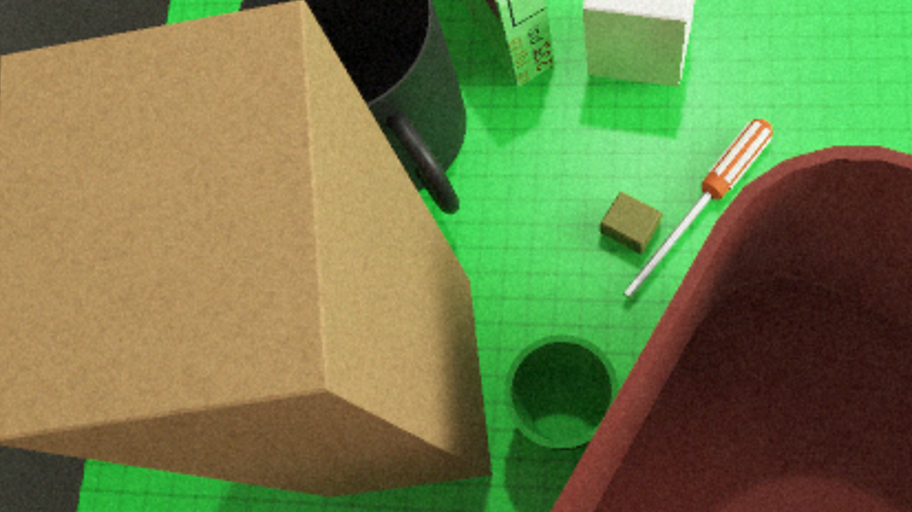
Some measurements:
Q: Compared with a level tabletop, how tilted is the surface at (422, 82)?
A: Approximately 90°
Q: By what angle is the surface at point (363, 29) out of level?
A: Approximately 88°
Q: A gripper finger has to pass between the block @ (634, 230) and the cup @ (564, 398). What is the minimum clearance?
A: Approximately 0.066 meters
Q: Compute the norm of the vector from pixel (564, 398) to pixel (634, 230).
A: Approximately 0.094 meters
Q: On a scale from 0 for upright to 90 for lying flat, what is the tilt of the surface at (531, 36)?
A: Approximately 0°
